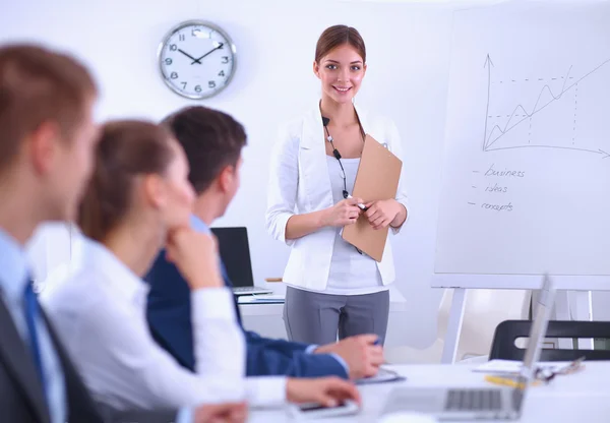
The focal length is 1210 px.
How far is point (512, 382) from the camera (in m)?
2.750
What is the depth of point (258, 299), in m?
4.188
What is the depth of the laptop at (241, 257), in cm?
462.6
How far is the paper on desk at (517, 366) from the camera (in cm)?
286.6
